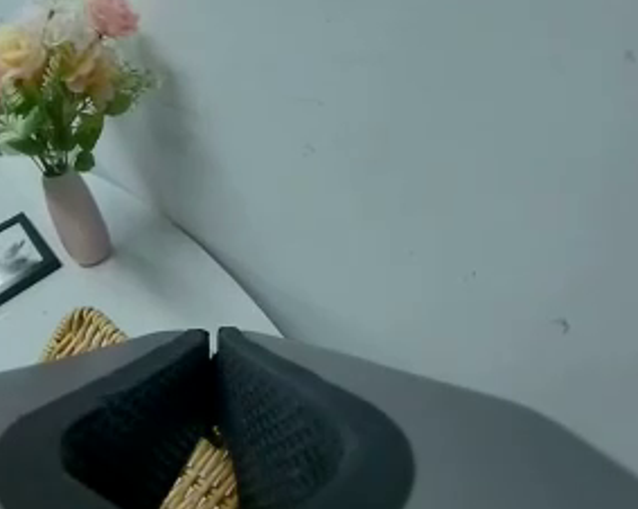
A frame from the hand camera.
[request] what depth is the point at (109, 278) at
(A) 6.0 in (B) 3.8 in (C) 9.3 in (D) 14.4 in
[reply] D
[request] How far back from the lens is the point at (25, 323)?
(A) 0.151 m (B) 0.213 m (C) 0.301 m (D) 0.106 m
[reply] C
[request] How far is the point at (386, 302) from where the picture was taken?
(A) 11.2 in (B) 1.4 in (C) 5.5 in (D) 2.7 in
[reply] A
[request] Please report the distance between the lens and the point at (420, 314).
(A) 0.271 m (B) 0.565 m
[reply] A
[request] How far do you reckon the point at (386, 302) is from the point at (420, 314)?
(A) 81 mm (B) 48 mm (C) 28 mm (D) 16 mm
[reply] C
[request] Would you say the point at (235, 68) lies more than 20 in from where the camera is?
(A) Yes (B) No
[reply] B
